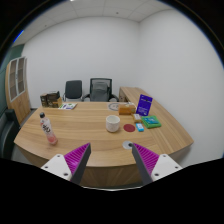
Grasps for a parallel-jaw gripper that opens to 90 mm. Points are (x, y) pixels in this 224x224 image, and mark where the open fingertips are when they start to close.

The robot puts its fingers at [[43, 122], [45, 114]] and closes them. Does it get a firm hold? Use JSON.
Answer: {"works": true}

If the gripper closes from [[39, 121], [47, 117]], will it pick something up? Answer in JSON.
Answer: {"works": true}

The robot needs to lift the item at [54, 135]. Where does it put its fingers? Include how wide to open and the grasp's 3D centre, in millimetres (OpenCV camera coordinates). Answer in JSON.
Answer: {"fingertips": [[39, 121], [47, 117]], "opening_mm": 56, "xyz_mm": [-354, 40, 346]}

